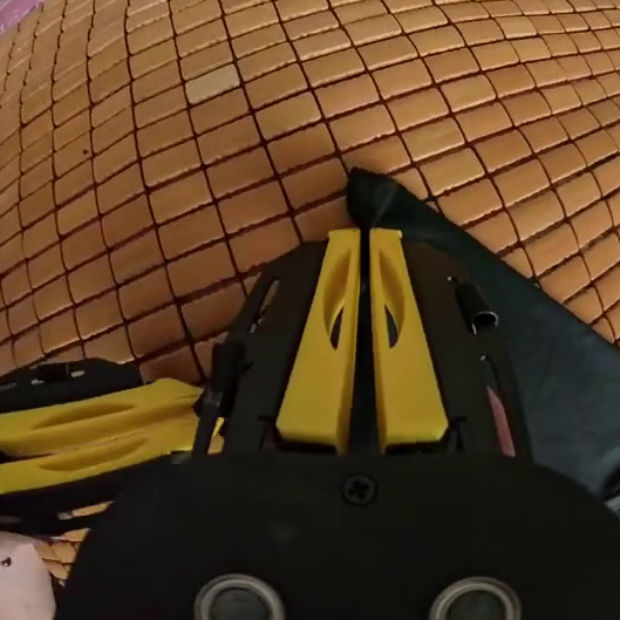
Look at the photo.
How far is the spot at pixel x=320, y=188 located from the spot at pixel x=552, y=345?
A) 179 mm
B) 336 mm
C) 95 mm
A) 179 mm
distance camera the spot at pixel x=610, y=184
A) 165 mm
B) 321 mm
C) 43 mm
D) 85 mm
A) 165 mm
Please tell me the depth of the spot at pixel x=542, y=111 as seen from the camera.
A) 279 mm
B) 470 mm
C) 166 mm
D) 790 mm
C) 166 mm
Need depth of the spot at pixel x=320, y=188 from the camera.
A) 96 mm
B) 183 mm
B) 183 mm
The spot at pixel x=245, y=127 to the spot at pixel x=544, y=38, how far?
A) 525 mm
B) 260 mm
B) 260 mm
